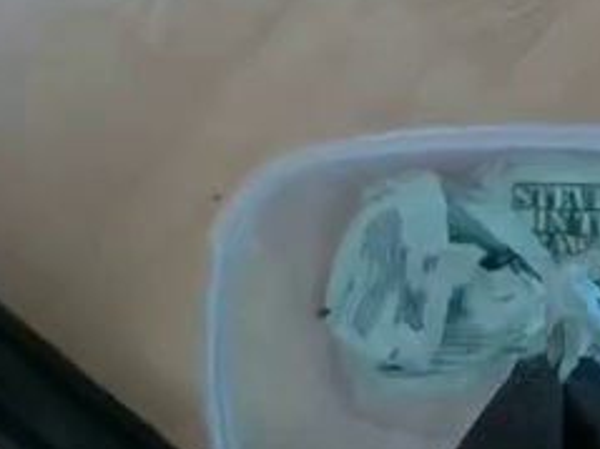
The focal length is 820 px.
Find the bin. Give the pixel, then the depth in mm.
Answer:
(247,440), 223 mm

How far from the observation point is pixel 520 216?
183 mm

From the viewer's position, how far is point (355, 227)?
19.2 cm

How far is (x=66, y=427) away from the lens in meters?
0.22

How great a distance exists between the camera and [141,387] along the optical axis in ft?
0.75

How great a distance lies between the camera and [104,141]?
21.3 cm

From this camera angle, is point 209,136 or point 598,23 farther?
point 209,136

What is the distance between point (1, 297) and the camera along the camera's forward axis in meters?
0.23

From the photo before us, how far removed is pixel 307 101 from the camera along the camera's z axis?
199 millimetres

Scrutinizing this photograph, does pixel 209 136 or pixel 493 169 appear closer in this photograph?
pixel 493 169

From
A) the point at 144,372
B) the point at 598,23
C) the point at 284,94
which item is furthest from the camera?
the point at 144,372

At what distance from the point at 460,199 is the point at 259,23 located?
6.3cm

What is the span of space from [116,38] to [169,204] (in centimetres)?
4.1

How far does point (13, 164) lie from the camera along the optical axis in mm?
220

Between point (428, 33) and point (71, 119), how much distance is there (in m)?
0.09

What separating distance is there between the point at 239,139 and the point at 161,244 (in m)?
0.03

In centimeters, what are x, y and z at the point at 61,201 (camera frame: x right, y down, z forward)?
(-5.8, -0.5, 22.0)

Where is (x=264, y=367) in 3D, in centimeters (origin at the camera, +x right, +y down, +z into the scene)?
(-0.8, 3.7, 21.7)

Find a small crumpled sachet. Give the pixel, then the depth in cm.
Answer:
(548, 304), 18.3 cm
